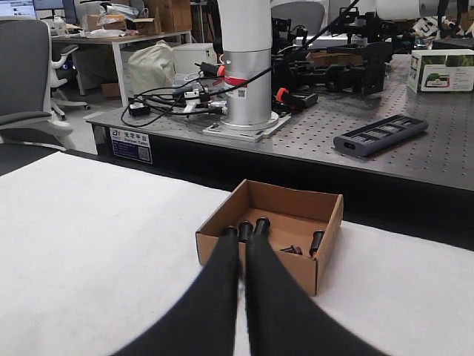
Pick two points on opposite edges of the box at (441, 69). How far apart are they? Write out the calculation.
Physical size ≈ 10.3 cm
Edge pixels: (441, 50), (441, 91)
Apparent size = 91 − 50 = 41 px
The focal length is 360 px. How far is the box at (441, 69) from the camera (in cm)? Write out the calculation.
Distance from the camera = focal length × physical size ÷ apparent size = 360 × 10.3 ÷ 41 = 90.4 cm
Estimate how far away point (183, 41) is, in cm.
457.9
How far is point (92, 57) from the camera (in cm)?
425.1
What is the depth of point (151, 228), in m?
0.546
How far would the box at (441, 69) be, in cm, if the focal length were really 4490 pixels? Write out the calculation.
Distance from the camera = focal length × physical size ÷ apparent size = 4490 × 10.3 ÷ 41 = 1128.0 cm
